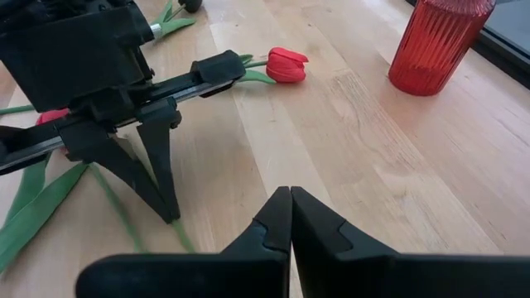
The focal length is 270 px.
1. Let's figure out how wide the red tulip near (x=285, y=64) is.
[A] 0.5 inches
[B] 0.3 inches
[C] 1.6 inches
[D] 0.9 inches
C
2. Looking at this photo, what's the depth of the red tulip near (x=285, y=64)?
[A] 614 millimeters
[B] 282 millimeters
B
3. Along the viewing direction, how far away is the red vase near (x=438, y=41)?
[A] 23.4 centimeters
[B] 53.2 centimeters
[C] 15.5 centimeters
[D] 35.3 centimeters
A
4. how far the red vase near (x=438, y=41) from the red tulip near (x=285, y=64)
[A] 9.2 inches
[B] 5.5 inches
B
